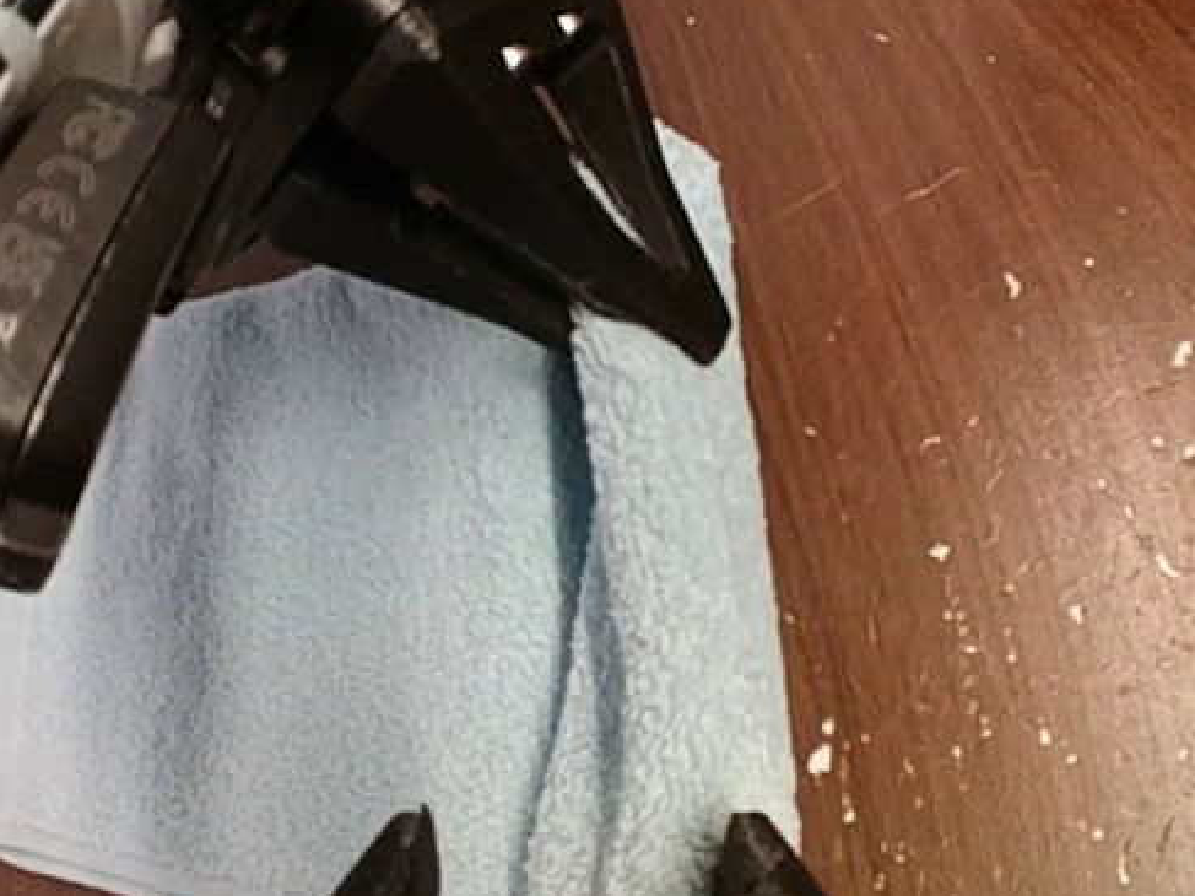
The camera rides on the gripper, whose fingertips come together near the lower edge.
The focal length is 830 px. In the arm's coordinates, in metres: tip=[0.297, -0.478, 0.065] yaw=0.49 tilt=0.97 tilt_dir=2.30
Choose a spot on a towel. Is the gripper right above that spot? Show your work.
Towel: at (403, 558)
Going straight down, the gripper lands at: (623, 852)
Error right in the image ≈ -0.053 m
Error up in the image ≈ 0.059 m
Image right, in the arm's axes = (cos(yaw), sin(yaw)) = (cos(0.49), sin(0.49)) = (0.882, 0.471)
Image up, in the arm's axes = (-sin(yaw), cos(yaw)) = (-0.471, 0.882)
Move = error right · image right + error up · image up = -0.053 · (0.882, 0.471) + 0.059 · (-0.471, 0.882) = (-0.075, 0.027) m
Goal = tip + move = (0.297, -0.478) + (-0.075, 0.027) = (0.222, -0.451) m
Distance to move = √((-0.075)² + 0.027²) = 0.080 m
Lined up (within 0.02 m)? 0.080 ≥ 0.02, so no
